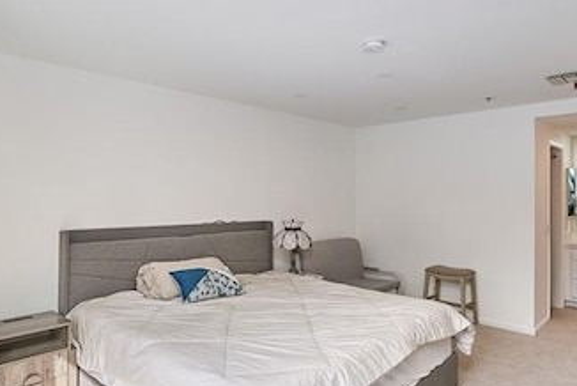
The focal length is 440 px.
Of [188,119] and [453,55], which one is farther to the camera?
[188,119]

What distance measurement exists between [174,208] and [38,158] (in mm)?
1157

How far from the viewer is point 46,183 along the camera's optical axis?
3207mm

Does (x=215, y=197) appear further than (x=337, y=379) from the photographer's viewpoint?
Yes

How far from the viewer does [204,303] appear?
316cm

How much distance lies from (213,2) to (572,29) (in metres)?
2.00

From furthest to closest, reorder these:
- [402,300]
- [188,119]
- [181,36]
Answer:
[188,119], [402,300], [181,36]

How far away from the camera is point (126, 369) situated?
2300 mm

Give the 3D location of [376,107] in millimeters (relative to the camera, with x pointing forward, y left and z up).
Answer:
(4615, -931, 900)

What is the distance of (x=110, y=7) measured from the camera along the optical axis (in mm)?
2278

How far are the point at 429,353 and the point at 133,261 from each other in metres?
2.36

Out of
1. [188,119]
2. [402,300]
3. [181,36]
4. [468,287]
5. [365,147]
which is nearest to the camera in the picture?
[181,36]

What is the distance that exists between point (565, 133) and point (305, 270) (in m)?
3.64

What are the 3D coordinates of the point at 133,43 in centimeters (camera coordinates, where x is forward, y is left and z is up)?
(279, 97, 93)

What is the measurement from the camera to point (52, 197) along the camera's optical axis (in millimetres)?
3231

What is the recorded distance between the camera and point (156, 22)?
2.45 metres

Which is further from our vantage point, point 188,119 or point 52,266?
point 188,119

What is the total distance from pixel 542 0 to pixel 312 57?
140cm

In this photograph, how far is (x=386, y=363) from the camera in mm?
2279

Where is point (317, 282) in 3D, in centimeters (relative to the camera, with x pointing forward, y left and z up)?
(386, -26, -81)

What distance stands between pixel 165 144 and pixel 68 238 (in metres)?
1.14

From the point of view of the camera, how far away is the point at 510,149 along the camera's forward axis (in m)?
4.55

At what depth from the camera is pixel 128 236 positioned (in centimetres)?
358
